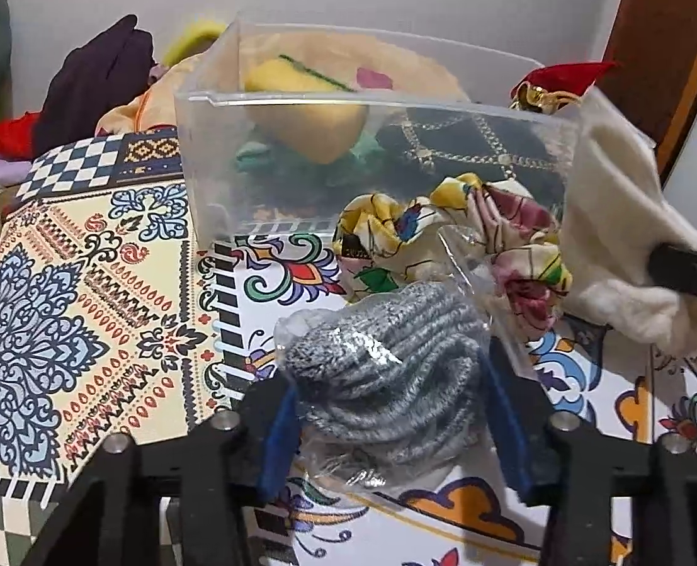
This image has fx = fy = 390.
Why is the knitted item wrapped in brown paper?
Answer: It's in clear plastic, not brown paper.
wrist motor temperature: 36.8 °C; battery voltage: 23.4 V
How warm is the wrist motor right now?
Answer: 36.8 °C
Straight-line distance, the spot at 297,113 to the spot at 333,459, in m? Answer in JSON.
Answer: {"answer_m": 0.12}
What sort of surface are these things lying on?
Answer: They are lying on a colourful patterned fabric with floral and geometric designs.
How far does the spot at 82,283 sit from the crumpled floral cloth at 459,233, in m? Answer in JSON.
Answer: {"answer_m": 0.17}
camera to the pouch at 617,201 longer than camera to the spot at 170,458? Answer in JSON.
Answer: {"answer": true}
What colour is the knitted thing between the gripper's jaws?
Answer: It is a mottled grey.
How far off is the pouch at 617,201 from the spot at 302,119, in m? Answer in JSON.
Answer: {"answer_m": 0.13}
